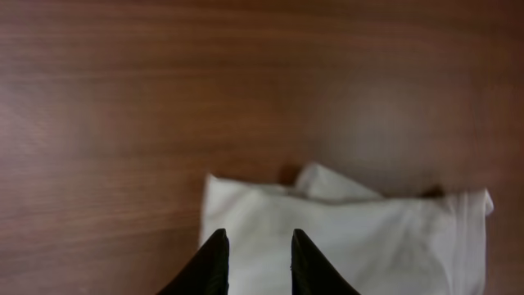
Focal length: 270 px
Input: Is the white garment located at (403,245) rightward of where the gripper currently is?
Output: Yes.
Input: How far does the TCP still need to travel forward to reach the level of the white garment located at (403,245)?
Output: ~10.9 centimetres.
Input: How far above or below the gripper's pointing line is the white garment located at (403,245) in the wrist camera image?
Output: Down 11.6 centimetres.
